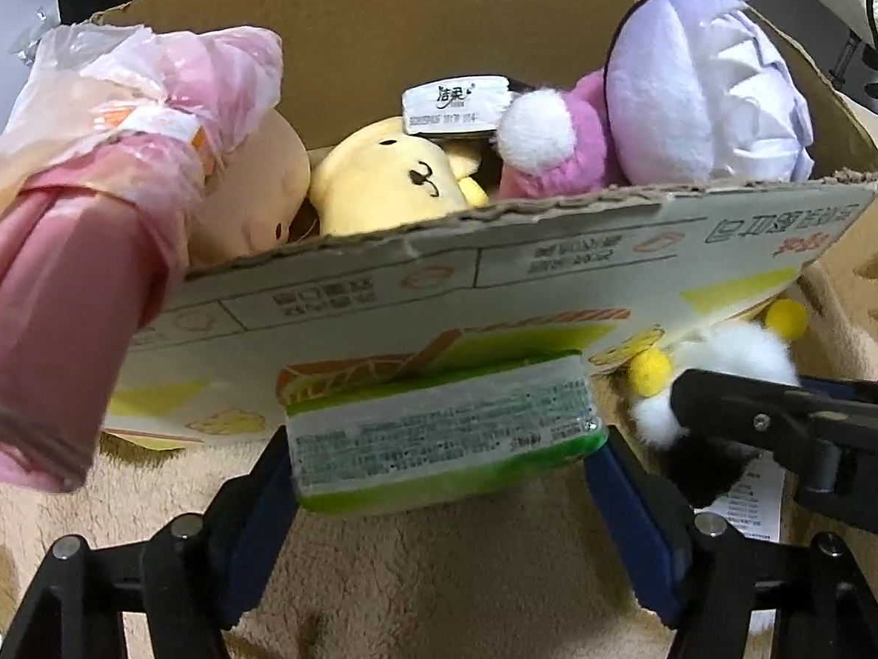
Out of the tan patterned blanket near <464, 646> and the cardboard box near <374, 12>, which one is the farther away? The cardboard box
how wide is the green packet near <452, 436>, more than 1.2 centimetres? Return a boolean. True
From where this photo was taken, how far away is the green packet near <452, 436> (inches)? 4 inches
